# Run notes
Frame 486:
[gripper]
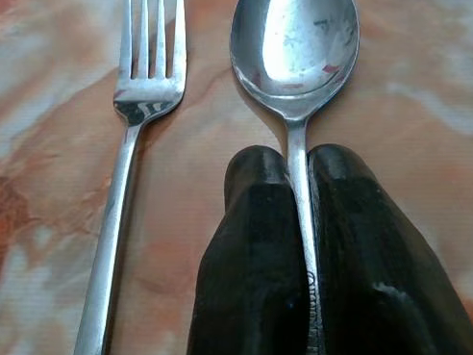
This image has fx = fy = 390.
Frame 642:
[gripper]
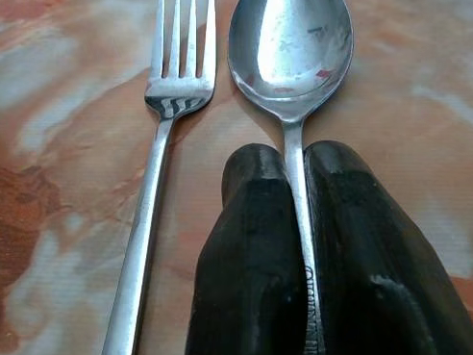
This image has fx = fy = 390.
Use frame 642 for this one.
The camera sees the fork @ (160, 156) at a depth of 0.12 meters.
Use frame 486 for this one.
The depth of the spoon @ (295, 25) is 0.13 meters.
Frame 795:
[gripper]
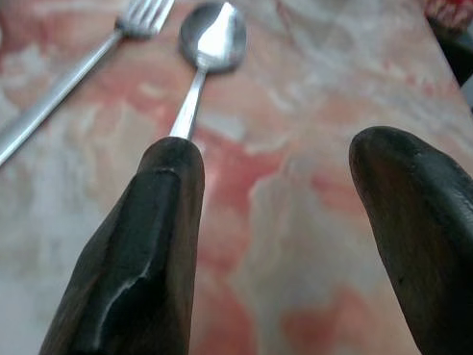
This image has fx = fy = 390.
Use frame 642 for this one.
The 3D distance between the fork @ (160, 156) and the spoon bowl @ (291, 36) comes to 0.06 meters.
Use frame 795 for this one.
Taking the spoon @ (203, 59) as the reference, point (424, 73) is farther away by 0.14 meters.
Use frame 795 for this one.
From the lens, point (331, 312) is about 0.14 meters away.
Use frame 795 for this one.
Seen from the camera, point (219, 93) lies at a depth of 0.21 meters.
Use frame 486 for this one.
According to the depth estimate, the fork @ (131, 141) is 0.12 meters from the camera.
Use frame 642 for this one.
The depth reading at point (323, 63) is 0.13 meters.
